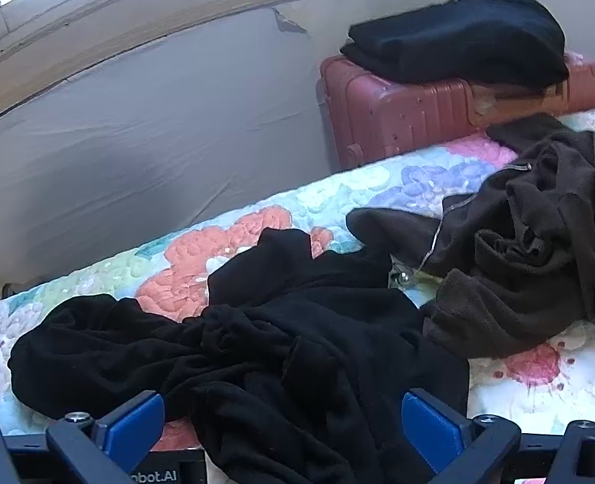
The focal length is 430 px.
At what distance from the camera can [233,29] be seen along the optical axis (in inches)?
26.47

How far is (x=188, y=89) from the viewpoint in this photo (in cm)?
70.6

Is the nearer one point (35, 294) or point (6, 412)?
point (6, 412)

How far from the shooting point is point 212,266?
39.8 centimetres

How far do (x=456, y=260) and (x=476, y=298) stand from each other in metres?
0.05

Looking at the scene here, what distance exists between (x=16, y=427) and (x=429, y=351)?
33.0 cm

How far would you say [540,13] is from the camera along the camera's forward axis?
53.9 cm

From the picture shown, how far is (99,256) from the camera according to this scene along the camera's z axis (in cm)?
82.2

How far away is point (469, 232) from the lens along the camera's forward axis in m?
0.31

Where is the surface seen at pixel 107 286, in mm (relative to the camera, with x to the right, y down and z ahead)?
(-190, 41, 408)

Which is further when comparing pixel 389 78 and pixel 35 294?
pixel 389 78

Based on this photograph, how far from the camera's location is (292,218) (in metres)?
0.43

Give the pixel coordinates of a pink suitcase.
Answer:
[411,108]

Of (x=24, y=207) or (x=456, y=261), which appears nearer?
(x=456, y=261)

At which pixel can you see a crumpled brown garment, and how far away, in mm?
(592, 254), 240 mm

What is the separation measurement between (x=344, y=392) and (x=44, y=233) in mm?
766

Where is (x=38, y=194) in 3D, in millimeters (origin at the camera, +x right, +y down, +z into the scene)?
(-488, -104, 725)

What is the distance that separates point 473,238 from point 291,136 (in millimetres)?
537

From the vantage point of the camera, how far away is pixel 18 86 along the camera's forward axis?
618 millimetres
